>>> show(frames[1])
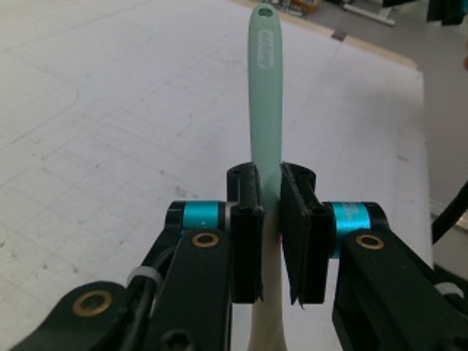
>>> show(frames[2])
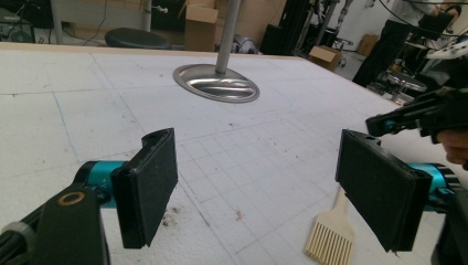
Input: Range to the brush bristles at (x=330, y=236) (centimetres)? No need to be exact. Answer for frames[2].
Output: The distance between the lens and the brush bristles at (x=330, y=236) is 19 cm.
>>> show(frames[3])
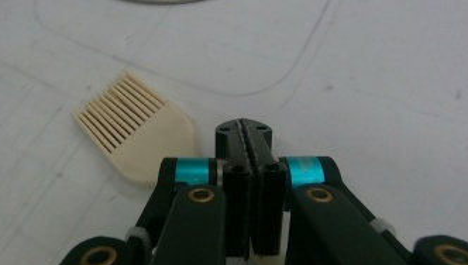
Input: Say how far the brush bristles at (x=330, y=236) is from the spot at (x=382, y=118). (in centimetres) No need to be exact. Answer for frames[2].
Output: The Euclidean distance from the brush bristles at (x=330, y=236) to the spot at (x=382, y=118) measures 21 cm.
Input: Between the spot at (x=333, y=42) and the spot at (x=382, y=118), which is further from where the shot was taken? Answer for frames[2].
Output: Between the spot at (x=333, y=42) and the spot at (x=382, y=118), the one that lies farther from the camera is the spot at (x=333, y=42).
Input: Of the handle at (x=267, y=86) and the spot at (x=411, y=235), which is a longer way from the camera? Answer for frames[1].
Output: Looking at the handle at (x=267, y=86) and the spot at (x=411, y=235), the one further back is the spot at (x=411, y=235).
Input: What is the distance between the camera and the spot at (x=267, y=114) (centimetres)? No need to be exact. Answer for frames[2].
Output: Measured from the camera, the spot at (x=267, y=114) is 36 cm away.
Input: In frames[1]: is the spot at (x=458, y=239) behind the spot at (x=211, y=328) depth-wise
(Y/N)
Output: Y.
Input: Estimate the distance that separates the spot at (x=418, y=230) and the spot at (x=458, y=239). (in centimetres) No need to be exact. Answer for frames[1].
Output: Going straight from the spot at (x=418, y=230) to the spot at (x=458, y=239) covers 127 cm.
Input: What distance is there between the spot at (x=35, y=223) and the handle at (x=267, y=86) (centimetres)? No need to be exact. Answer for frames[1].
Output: A straight line from the spot at (x=35, y=223) to the handle at (x=267, y=86) would be 14 cm long.
